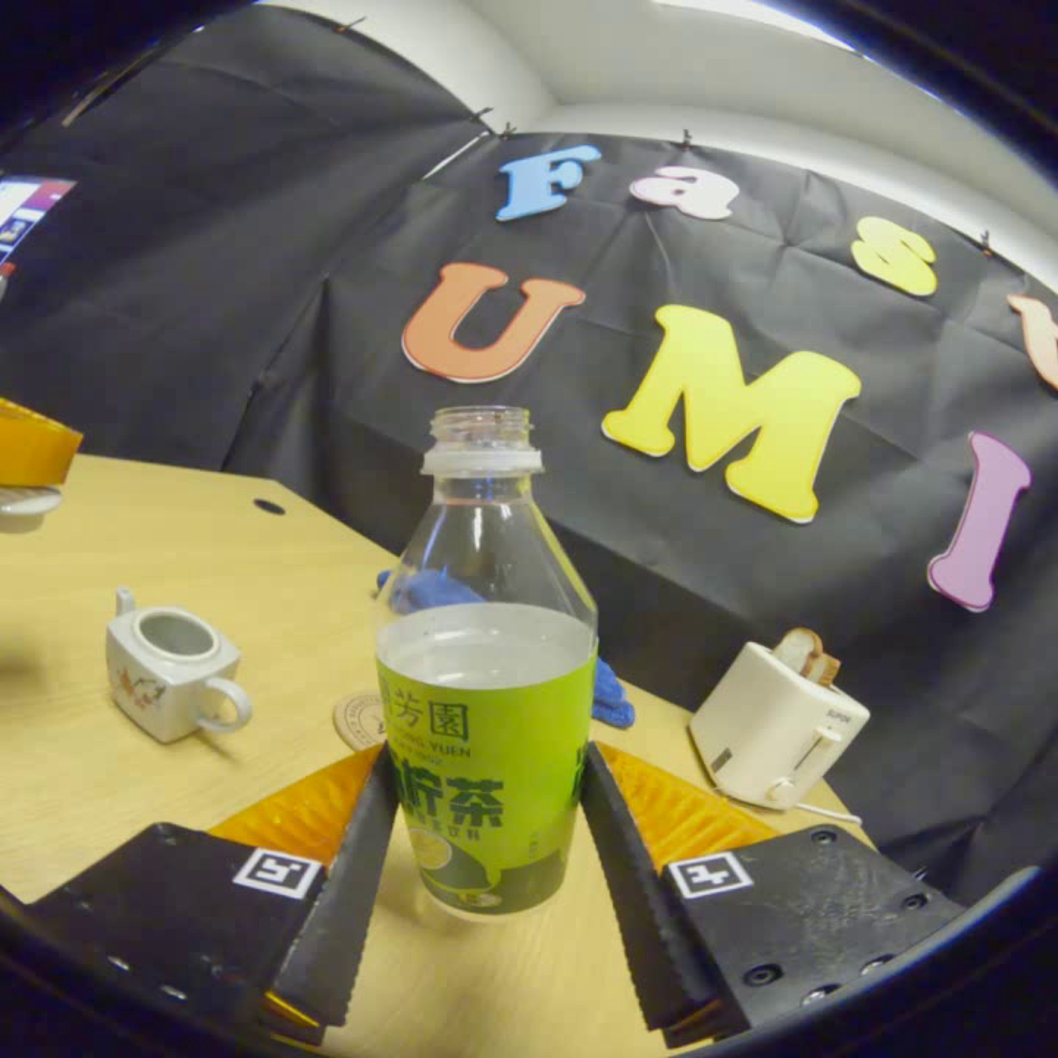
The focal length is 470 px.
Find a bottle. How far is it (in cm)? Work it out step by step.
Location: (490, 614)
Opposite edges: (378, 663), (594, 663)
Size in pixels = 594 - 378 = 216 px
Physical size ≈ 5.5 cm
Depth = focal length × physical size / size in pixels = 470 × 5.5 / 216 = 12.0 cm
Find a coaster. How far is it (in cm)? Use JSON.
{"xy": [359, 710], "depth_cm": 31.9}
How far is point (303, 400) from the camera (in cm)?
99.2
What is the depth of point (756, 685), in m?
0.445
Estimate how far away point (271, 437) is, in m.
1.007
